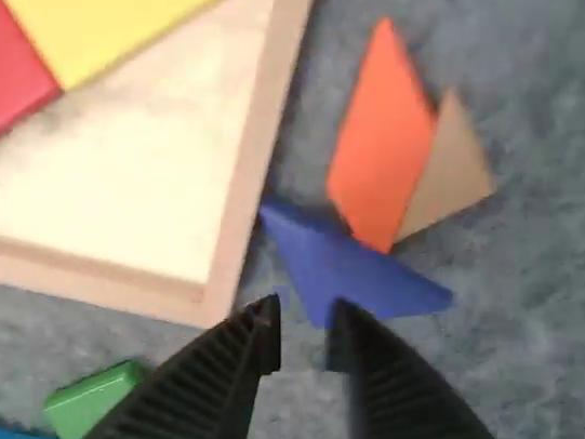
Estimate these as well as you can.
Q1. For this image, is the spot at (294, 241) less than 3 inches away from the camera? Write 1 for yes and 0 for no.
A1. 0

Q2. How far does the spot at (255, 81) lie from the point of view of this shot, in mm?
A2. 144 millimetres

